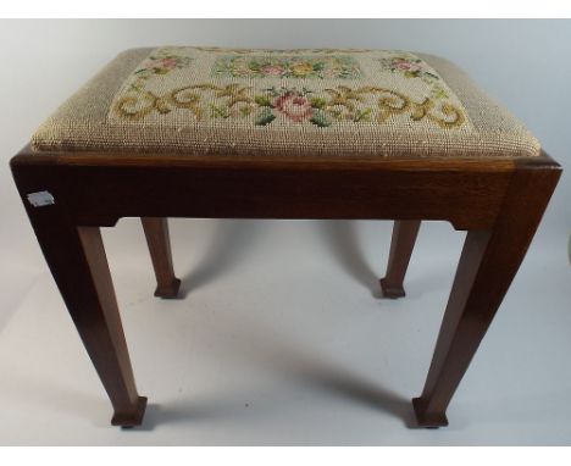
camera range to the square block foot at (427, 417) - 87.0 centimeters
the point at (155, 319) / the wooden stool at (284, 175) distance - 49.1 centimeters
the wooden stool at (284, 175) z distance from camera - 63.4 centimeters
